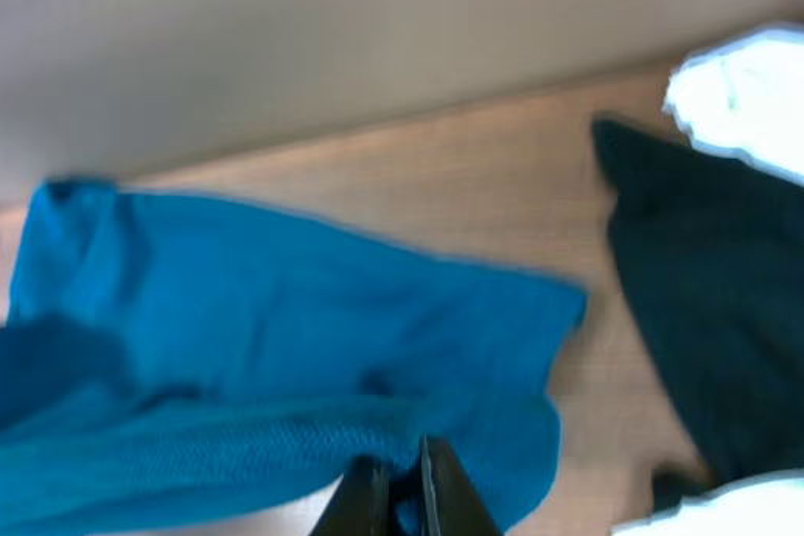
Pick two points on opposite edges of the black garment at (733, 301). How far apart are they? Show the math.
Physical size ~ 20.0 cm
Edges: (711, 157), (761, 473)
Size in the image = sqrt((761 - 711)**2 + (473 - 157)**2) = 320 px
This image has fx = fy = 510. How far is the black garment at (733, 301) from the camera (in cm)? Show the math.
Distance = focal length * physical size / size in the image = 510 * 20.0 / 320 = 31.9 cm
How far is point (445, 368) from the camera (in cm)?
37.0
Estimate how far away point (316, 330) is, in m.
0.419
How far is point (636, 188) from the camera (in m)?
0.353
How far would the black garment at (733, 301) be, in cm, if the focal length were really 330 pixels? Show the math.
Distance = focal length * physical size / size in the image = 330 * 20.0 / 320 = 20.6 cm
